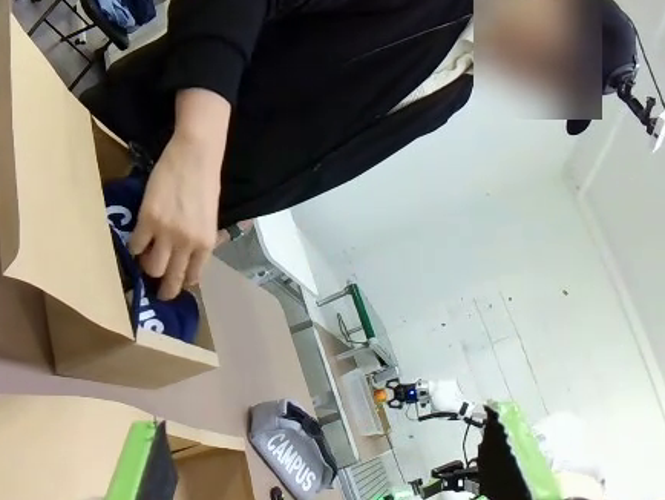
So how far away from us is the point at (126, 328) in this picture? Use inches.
~16.5 inches
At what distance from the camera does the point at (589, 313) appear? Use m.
~3.472 meters
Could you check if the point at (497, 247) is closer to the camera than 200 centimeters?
No
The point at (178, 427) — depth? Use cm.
~45.5 centimeters
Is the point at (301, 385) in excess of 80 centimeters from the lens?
Yes
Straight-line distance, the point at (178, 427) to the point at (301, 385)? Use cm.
~77.8 centimeters
